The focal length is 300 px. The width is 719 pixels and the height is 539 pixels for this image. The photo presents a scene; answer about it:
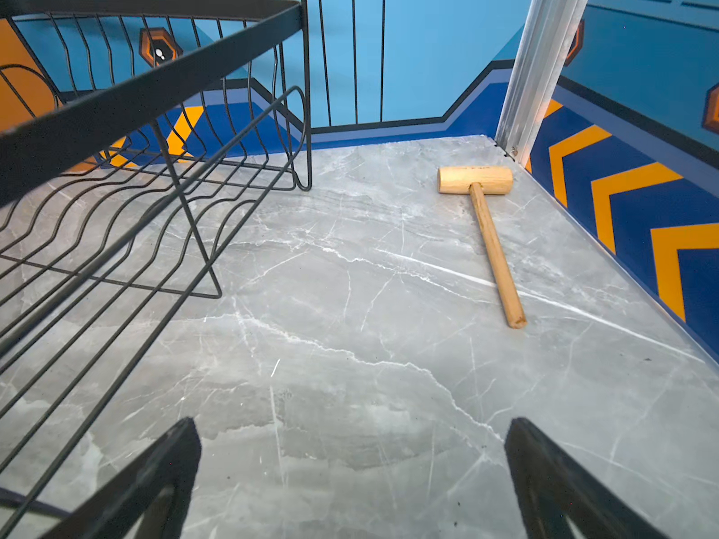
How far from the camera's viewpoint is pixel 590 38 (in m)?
0.325

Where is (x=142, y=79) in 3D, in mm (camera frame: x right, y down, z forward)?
(-82, -68, 112)

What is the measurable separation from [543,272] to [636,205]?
0.478 feet

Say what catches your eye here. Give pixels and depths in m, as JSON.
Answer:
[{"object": "wooden mallet", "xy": [490, 223], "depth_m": 0.271}]

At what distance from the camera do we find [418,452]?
0.167 m

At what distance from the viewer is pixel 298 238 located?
11.26 inches

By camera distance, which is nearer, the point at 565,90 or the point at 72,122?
the point at 72,122

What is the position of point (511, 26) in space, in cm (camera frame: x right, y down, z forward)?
(19.0, -28.4, 37.1)

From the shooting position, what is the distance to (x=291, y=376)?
0.197m

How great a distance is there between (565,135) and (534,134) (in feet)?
0.179

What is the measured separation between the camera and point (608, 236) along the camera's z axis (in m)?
0.333

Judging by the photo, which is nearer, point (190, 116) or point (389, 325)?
point (389, 325)

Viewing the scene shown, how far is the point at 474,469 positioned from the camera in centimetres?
16.2

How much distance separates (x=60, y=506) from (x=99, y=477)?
1.7cm

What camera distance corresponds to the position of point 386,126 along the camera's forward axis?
1.415 ft

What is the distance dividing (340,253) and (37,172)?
200 millimetres

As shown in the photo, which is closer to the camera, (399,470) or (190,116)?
(399,470)

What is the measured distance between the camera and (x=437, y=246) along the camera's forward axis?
0.275m
